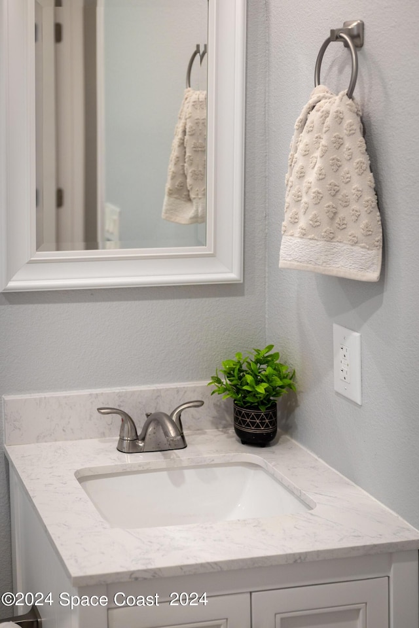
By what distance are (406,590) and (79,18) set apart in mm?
1300

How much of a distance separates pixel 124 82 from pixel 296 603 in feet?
3.67

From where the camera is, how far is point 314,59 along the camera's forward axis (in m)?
1.47

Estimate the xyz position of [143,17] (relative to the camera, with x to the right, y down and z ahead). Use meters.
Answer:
(-0.15, -0.65, 1.64)

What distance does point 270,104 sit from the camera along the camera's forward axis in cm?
173

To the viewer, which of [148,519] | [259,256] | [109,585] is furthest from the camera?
[259,256]

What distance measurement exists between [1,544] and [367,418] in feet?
2.95

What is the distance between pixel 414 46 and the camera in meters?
1.12

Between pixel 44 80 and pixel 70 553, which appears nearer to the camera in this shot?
pixel 70 553

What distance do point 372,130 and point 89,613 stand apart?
0.89 metres

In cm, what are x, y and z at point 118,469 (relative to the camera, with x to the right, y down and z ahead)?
(-19, 32, 155)

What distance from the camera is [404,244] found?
1.18m

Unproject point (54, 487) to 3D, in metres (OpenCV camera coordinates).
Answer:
(-0.29, 0.33, 1.41)

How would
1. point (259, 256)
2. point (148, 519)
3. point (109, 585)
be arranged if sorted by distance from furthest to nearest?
point (259, 256)
point (148, 519)
point (109, 585)

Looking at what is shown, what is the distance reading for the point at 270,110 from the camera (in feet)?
5.69

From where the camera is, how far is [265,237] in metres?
1.80

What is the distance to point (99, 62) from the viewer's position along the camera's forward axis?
1614 mm

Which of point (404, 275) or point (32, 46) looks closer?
point (404, 275)

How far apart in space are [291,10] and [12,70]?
0.60 m

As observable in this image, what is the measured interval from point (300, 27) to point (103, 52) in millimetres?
427

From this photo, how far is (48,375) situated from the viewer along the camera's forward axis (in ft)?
5.54

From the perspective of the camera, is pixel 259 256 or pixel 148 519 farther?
pixel 259 256

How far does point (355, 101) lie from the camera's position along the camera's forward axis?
129cm
